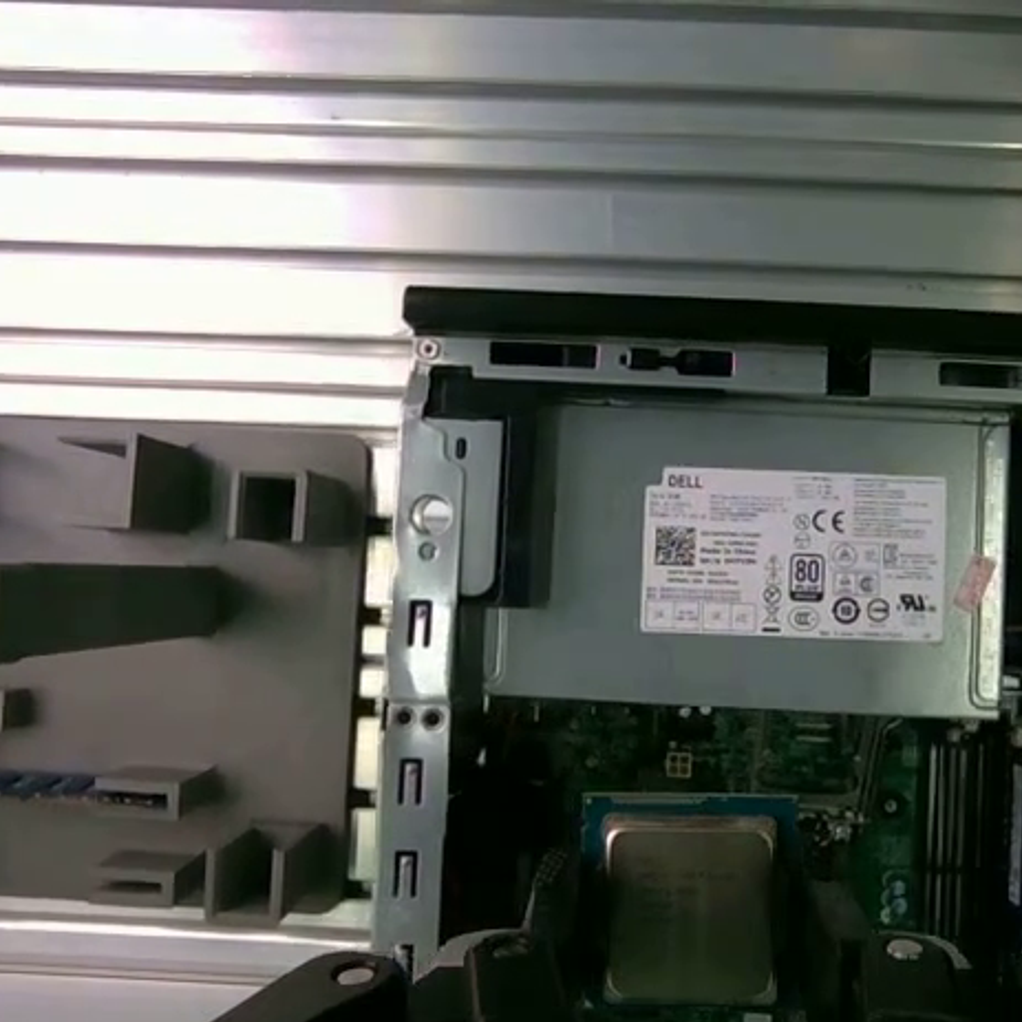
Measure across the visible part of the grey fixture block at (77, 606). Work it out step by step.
Physical size ≈ 2.8 cm
Endpoints: (77, 563), (77, 650)
Size in the image = 650 - 563 = 87 px
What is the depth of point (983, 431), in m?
0.224
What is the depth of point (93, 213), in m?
0.395
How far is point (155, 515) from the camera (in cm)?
35.6
